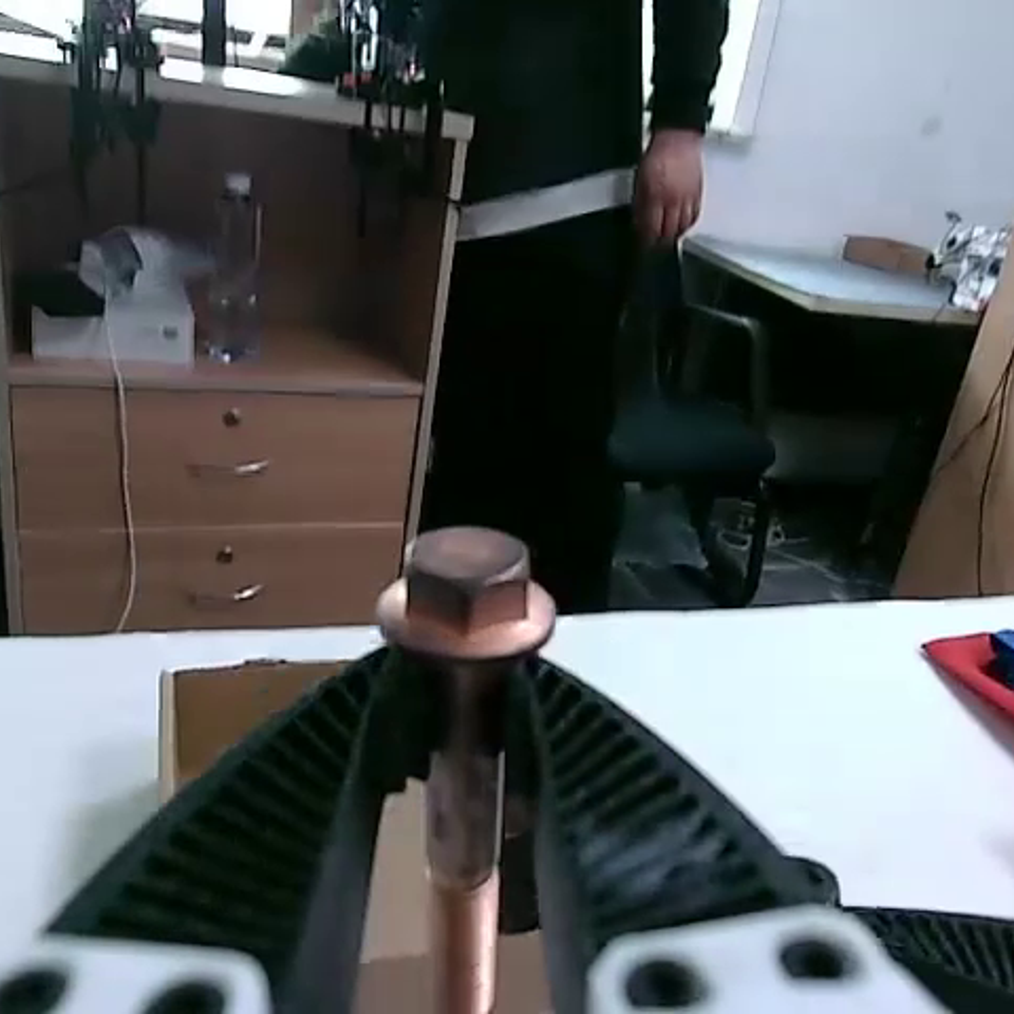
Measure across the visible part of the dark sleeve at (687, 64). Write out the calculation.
Physical size: about 6.9 cm
Edges: (654, 64), (719, 65)
Size in pixels = sqrt((719 - 654)^2 + (65 - 64)^2) = 65 px
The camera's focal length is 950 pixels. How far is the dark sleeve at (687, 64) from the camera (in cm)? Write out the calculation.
Distance = focal length * physical size / size in pixels = 950 * 6.9 / 65 = 100.8 cm
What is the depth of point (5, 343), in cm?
98.0
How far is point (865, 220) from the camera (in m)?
2.422
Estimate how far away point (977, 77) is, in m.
2.353
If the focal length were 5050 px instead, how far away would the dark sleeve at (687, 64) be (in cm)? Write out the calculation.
Distance = focal length * physical size / size in pixels = 5050 * 6.9 / 65 = 536.1 cm
